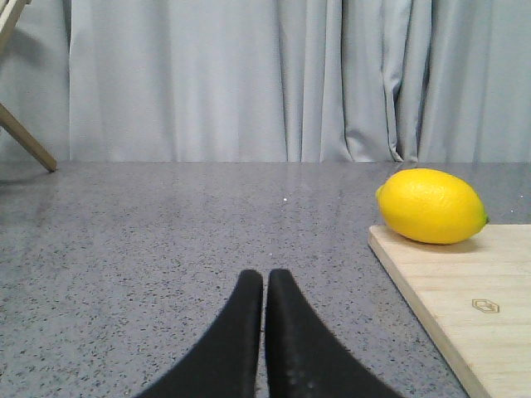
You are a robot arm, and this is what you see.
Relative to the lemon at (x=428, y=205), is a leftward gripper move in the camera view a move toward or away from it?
away from
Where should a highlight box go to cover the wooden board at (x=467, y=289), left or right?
right
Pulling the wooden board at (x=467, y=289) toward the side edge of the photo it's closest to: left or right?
right
